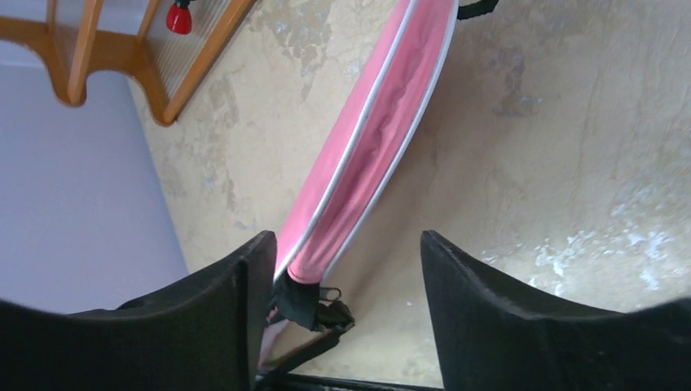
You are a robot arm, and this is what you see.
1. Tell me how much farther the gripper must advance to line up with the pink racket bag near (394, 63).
3.3 inches
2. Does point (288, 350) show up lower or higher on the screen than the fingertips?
lower
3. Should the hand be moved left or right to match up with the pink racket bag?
right
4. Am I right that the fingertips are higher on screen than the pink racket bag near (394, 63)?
no
